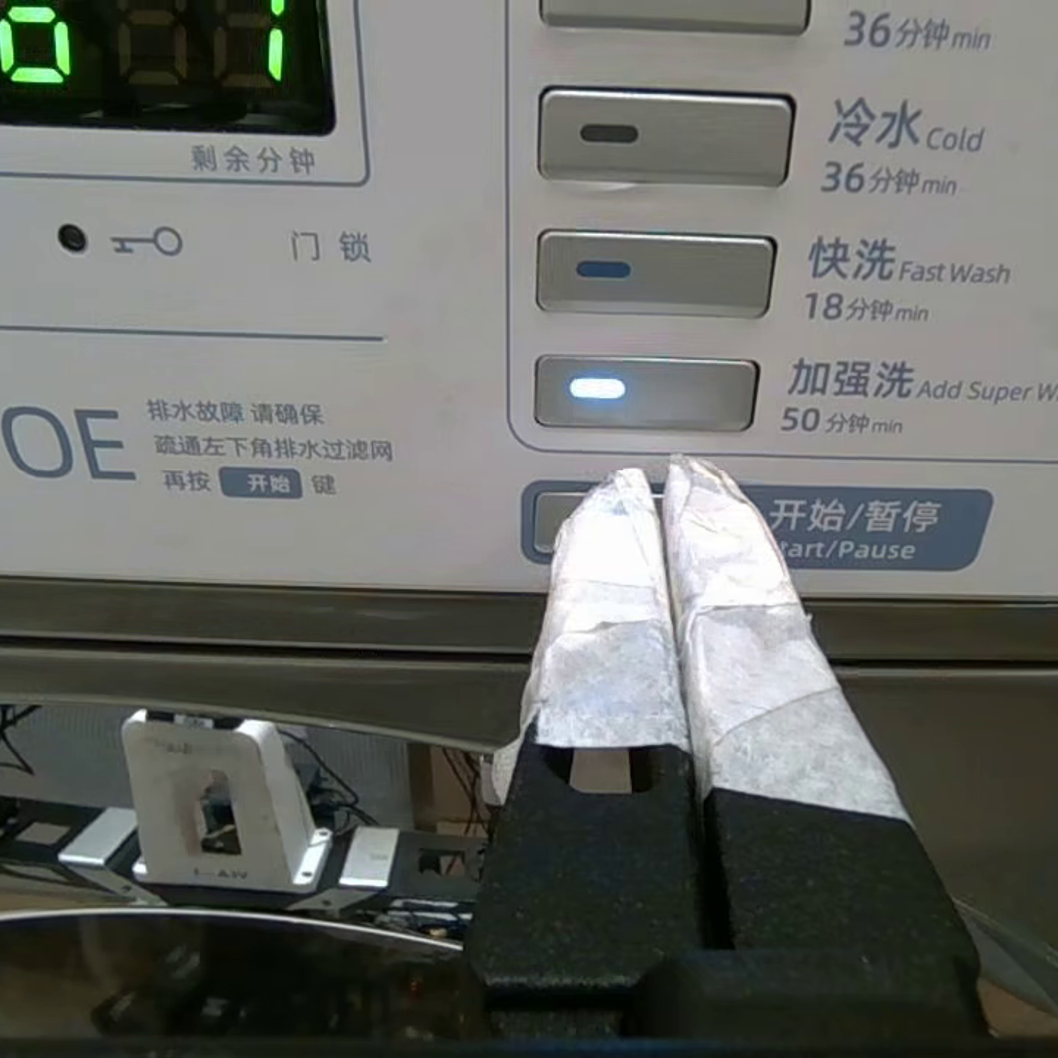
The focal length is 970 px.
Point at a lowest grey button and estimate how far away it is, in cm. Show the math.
Pixel: (598, 391)
Edge pixels: (535, 390), (752, 396)
Apparent size = sqrt((752 - 535)^2 + (396 - 390)^2) = 217 px
True size: about 3.0 cm
Distance = focal length * true size / apparent size = 970 * 3.0 / 217 = 13.4 cm
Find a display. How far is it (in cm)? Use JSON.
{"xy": [147, 63], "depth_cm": 11.0}
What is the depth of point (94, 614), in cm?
14.8
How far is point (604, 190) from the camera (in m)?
0.12
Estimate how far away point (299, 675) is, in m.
0.15
